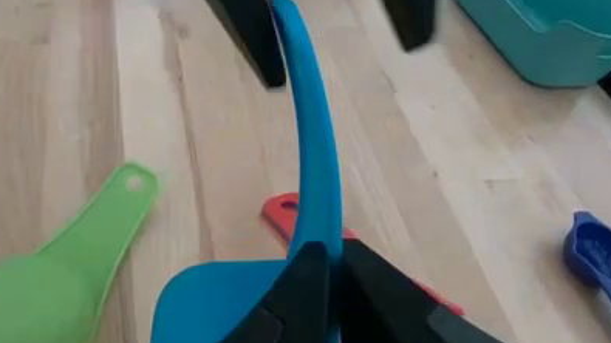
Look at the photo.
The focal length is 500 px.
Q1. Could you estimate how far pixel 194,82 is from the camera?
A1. 36.8 cm.

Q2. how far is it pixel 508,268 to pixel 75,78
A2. 32.7 cm.

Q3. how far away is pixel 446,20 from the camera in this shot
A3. 55.6 cm.

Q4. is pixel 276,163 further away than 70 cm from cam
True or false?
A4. False.

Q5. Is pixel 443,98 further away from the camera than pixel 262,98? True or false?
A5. True.

